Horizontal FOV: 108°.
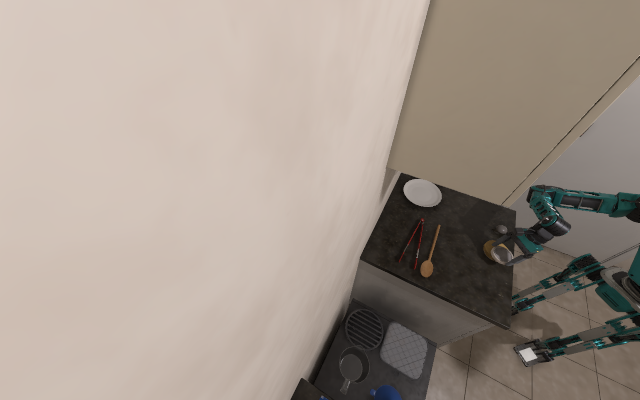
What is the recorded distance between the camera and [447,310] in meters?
1.03

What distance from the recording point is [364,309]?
3.846 feet

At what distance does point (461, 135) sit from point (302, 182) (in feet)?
1.59

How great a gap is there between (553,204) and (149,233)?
57.19 inches

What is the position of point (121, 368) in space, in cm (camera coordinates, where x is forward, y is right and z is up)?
(11.7, -9.8, -8.3)

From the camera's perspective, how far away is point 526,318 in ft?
5.60

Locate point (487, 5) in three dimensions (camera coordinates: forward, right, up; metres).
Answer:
(0.382, 0.271, 0.315)

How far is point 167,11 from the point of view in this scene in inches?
3.09

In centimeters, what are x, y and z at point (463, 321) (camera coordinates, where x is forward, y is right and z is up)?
(103.1, 62.7, -53.1)

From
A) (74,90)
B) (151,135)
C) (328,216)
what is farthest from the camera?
(328,216)

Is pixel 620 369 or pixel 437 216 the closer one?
pixel 437 216

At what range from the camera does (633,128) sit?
1286 mm

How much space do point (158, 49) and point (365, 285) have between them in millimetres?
1353

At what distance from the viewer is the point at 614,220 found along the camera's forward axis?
5.398 feet

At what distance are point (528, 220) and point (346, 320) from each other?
72.97 inches

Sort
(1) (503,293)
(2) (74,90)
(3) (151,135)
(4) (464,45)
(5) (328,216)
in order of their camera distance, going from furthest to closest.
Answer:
(1) (503,293) > (4) (464,45) > (5) (328,216) > (3) (151,135) > (2) (74,90)

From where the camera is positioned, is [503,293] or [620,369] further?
[620,369]

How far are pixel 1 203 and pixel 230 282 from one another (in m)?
0.13

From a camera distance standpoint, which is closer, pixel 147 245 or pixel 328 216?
pixel 147 245

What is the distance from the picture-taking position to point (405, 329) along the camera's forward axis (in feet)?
3.67

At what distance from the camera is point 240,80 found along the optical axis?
115 mm

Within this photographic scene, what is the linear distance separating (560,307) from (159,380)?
8.423 feet

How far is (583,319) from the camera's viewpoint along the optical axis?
169.7cm
